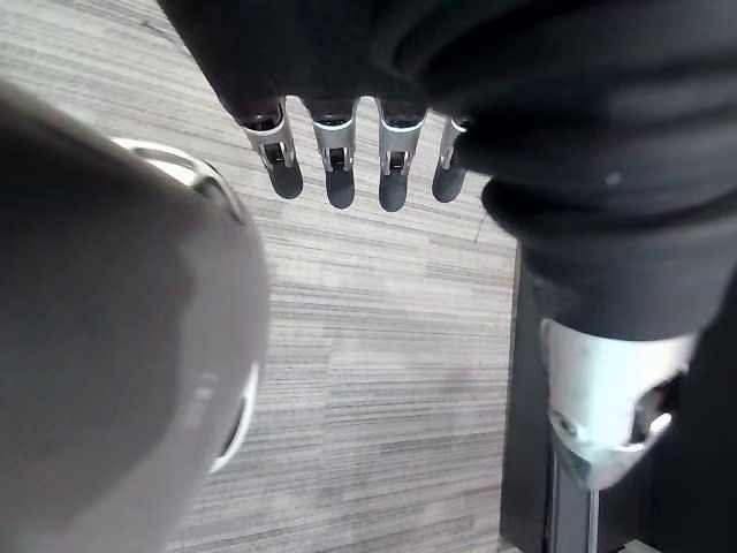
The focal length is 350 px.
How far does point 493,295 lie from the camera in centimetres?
78.3

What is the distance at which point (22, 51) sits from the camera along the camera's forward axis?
1.391 ft

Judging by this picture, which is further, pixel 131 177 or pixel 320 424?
pixel 320 424

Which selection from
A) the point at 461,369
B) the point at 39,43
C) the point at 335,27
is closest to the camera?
the point at 335,27

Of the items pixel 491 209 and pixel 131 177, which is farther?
pixel 131 177

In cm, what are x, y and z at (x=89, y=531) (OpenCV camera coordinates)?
(-10.1, 8.5, 12.0)

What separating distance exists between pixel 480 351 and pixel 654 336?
2.389ft

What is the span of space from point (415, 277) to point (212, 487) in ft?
1.596

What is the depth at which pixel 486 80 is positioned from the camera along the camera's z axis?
0.172 feet

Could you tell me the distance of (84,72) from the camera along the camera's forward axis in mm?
455

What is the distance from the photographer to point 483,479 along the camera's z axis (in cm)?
77.2

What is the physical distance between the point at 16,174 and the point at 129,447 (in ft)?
0.311

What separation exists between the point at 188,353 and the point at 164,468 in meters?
0.049

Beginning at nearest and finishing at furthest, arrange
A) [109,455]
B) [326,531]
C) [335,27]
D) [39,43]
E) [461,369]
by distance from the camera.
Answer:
1. [335,27]
2. [109,455]
3. [39,43]
4. [326,531]
5. [461,369]

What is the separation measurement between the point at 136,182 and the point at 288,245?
45.3cm

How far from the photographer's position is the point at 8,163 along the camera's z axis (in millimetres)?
92

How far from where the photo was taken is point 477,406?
76.5cm

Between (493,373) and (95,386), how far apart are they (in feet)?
2.543

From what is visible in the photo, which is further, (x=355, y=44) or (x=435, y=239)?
(x=435, y=239)

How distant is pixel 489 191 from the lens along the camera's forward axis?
0.075 meters

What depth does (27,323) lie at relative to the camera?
0.093 meters

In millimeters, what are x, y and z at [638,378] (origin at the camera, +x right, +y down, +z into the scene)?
(58, 20, 78)

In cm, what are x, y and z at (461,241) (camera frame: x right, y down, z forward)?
(17.3, -9.6, 74.0)
